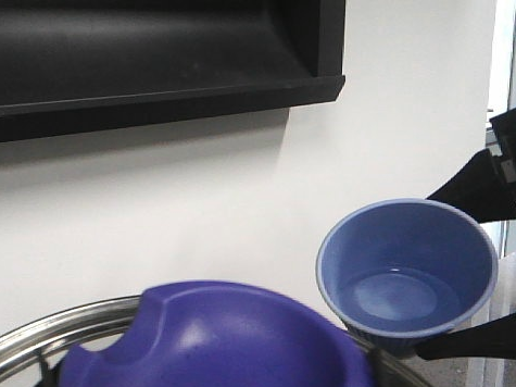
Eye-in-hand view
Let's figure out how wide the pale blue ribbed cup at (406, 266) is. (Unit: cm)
Roughly 8.7 cm

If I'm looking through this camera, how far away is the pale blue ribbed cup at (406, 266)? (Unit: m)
Roughly 0.324 m

